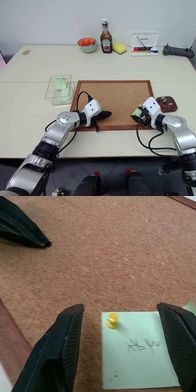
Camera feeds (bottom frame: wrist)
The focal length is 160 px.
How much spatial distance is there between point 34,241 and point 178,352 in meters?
0.15

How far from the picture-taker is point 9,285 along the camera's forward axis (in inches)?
5.30

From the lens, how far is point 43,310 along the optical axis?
4.78 inches

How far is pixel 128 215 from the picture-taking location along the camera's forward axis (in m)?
0.20

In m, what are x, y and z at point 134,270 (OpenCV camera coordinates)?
(0.033, -0.021, 0.147)

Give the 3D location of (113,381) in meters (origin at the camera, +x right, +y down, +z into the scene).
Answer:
(0.009, 0.052, 0.094)

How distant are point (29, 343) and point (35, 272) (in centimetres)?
6.3

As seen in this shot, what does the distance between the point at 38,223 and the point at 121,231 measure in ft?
0.31

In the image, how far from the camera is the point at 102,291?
0.13m

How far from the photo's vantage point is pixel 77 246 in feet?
0.54

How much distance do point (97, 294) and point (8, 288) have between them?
73 mm

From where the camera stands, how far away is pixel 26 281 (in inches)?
5.39

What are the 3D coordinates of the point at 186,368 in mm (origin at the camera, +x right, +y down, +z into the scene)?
(39, 33, 68)

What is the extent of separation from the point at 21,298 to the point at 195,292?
145 mm

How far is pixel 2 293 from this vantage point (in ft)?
0.43

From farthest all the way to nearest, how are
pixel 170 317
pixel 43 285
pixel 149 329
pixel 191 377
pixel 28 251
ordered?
pixel 28 251
pixel 43 285
pixel 149 329
pixel 170 317
pixel 191 377

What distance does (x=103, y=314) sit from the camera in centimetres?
12.0

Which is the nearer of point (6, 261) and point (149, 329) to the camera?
point (149, 329)

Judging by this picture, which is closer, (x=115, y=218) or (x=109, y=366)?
(x=109, y=366)

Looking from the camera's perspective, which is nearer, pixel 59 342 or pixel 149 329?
pixel 59 342

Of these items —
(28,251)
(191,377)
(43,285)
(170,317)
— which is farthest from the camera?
(28,251)

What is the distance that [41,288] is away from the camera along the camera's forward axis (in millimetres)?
133

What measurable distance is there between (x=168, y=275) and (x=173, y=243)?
0.168ft
